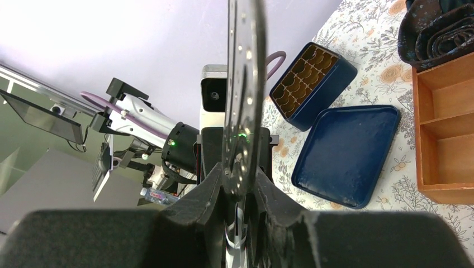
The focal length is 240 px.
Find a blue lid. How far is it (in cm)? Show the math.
Pixel: (341, 159)
Edge pixels: (326, 198), (361, 106)
Apparent size = sqrt((361 - 326)^2 + (198 - 106)^2) = 98 px
Real size: about 18.9 cm
Distance = focal length * real size / apparent size = 240 * 18.9 / 98 = 46.3 cm
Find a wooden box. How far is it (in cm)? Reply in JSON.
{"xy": [443, 84], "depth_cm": 34.1}
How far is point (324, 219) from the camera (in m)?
0.033
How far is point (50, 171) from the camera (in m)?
2.224
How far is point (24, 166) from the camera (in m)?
2.256
